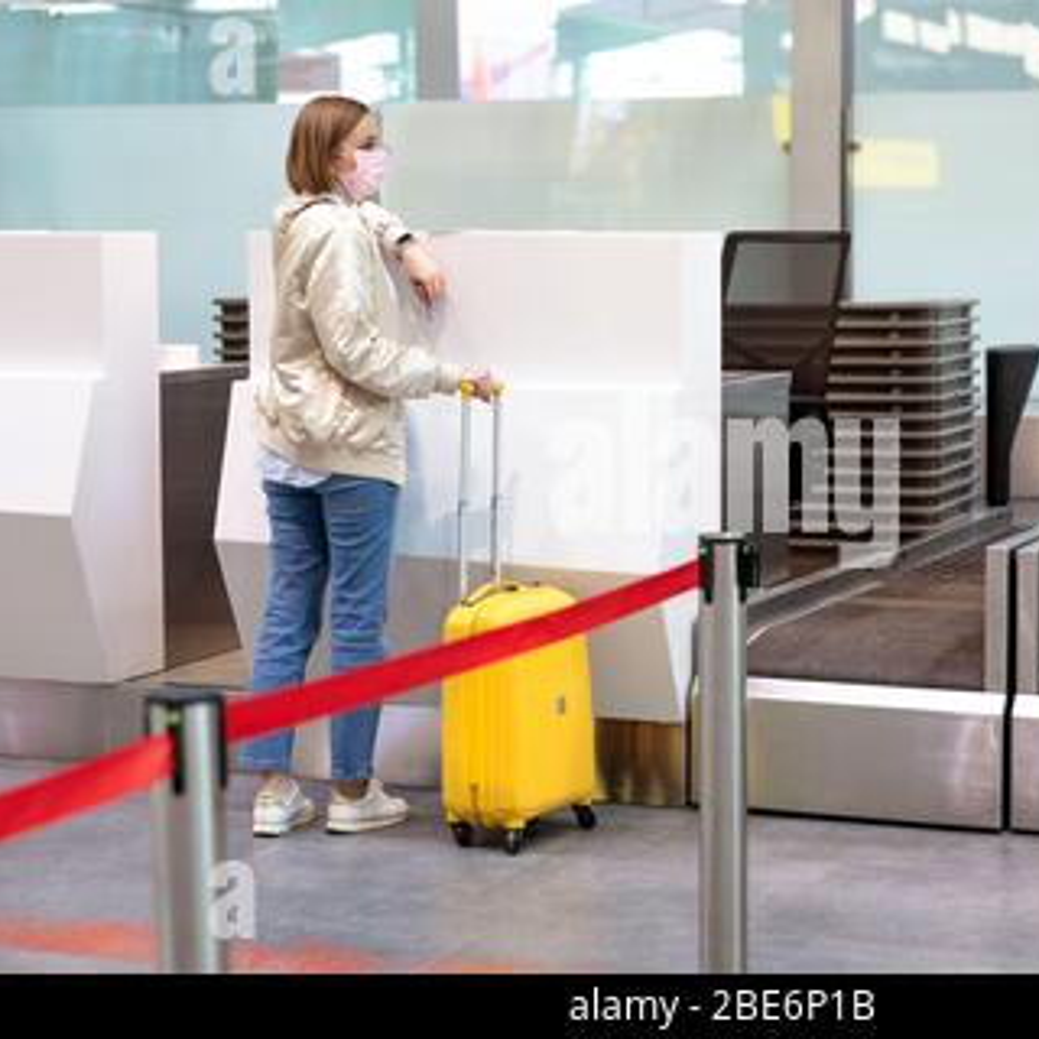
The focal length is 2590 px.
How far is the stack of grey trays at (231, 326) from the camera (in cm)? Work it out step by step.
Edge pixels: (231, 296), (234, 363)
Physical size ~ 24.1 cm
Size in pixels = sqrt((234 - 231)**2 + (363 - 296)**2) = 67 px
Depth = focal length * physical size / size in pixels = 2590 * 24.1 / 67 = 931.6 cm
